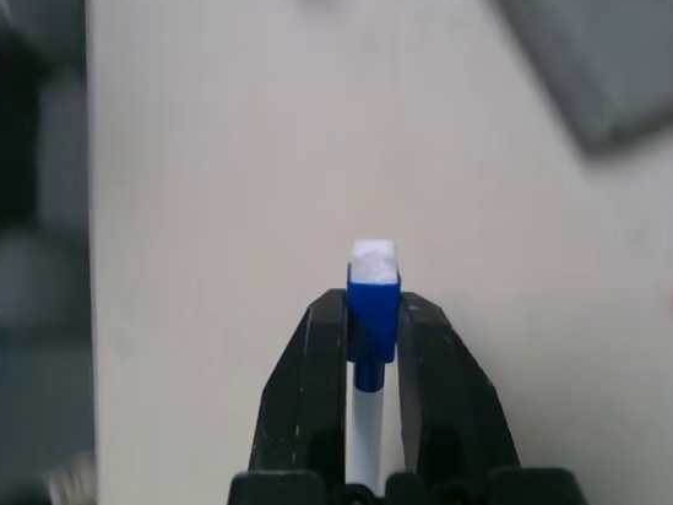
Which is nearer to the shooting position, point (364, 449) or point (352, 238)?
point (364, 449)

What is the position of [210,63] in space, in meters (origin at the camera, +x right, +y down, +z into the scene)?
(-0.061, -0.092, 0.233)

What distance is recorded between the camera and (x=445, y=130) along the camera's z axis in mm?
216

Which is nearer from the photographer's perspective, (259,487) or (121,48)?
(259,487)

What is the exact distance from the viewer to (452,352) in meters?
0.097

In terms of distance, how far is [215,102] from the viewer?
22.9 cm

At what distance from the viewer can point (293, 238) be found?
212 millimetres

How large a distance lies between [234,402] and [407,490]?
0.503 feet

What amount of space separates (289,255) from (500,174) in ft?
0.318

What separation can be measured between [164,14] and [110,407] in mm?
191

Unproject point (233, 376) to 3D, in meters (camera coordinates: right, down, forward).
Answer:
(-0.044, 0.053, 0.202)

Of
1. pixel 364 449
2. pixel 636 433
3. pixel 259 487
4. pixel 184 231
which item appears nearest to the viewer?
pixel 259 487

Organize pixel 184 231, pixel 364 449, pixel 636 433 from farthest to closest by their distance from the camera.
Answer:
1. pixel 184 231
2. pixel 636 433
3. pixel 364 449

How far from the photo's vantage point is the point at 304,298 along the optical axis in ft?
0.677

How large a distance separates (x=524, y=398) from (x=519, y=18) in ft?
0.533

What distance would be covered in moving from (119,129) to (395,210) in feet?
0.452

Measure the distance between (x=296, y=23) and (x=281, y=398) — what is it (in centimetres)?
20.1

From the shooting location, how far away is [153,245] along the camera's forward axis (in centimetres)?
21.7

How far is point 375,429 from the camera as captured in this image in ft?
0.463

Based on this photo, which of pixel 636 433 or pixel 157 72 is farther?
pixel 157 72

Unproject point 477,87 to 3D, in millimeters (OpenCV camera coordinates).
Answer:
(63, -74, 218)

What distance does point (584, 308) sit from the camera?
19.5 cm

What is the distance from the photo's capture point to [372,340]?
12.6 cm
